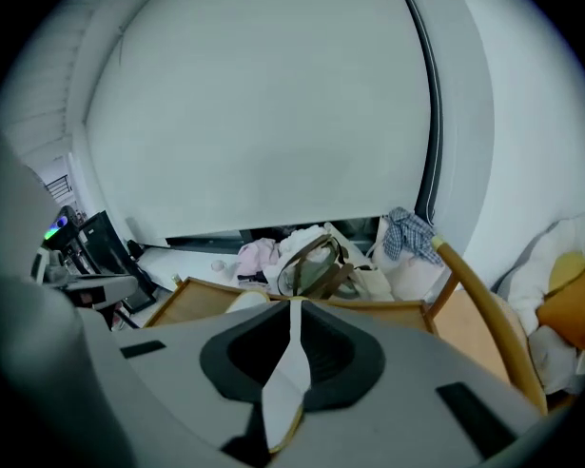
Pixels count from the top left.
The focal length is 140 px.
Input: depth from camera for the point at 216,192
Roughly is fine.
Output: 64 cm
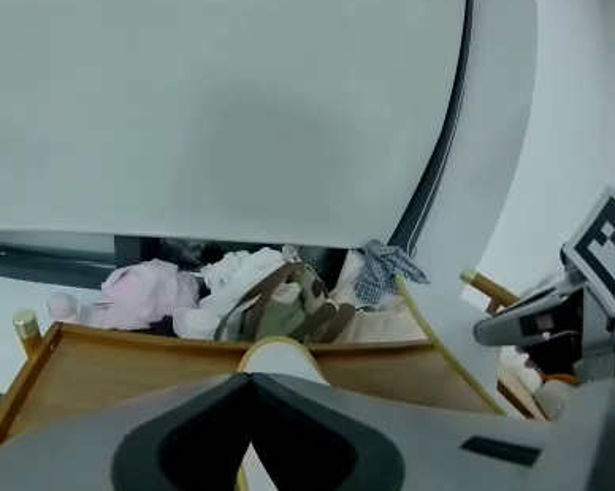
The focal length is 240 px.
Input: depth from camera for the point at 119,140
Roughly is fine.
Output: 40 cm
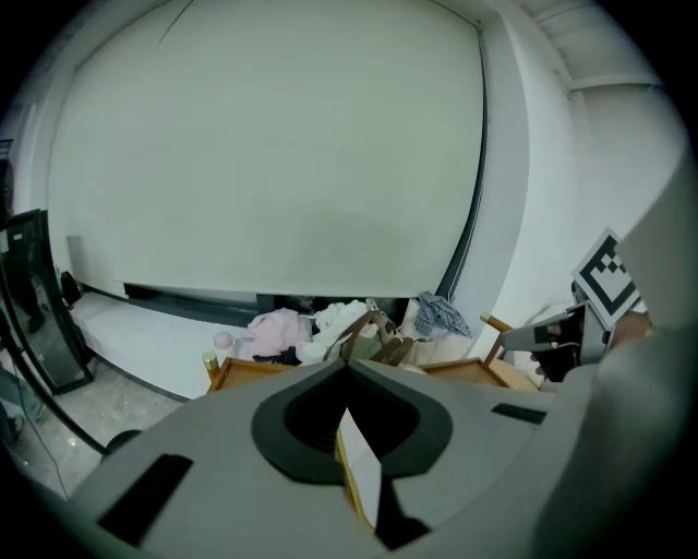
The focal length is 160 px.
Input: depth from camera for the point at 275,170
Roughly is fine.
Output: 45 cm
